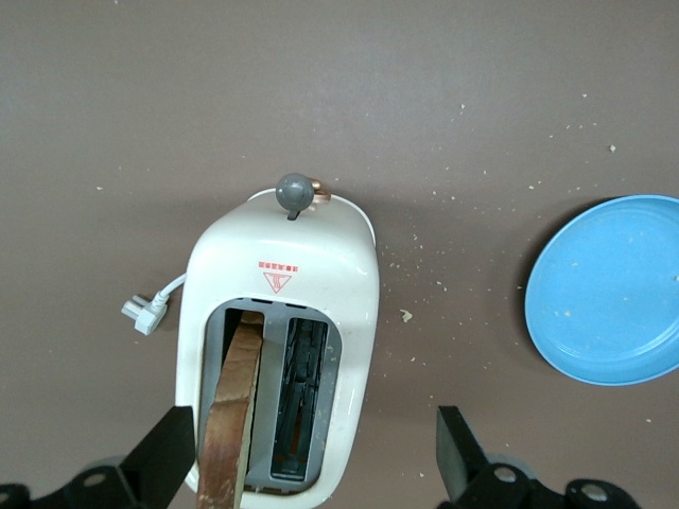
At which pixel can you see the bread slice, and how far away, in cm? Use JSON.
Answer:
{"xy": [232, 420], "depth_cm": 21.2}

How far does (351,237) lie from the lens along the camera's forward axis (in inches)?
10.60

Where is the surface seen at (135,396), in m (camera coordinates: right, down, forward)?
(-0.235, 0.155, 0.461)

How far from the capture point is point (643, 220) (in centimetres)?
39.5

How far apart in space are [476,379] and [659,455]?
242 mm

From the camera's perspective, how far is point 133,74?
372 millimetres

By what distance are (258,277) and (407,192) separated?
0.20 metres

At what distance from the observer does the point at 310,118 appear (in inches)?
15.01

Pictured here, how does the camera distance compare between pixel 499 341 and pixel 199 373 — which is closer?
pixel 199 373

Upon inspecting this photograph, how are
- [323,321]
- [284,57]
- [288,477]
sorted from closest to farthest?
[323,321] → [288,477] → [284,57]

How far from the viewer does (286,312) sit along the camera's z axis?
26.4cm

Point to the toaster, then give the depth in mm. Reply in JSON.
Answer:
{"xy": [285, 317], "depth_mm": 265}

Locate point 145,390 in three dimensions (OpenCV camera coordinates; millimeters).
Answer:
(-222, 148, 459)

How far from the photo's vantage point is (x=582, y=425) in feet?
1.53

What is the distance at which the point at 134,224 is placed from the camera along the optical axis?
409 millimetres

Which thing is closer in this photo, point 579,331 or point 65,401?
point 579,331

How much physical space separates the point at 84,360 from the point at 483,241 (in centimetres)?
44.6

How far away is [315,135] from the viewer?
0.39 metres

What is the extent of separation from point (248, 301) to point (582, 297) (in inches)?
13.57
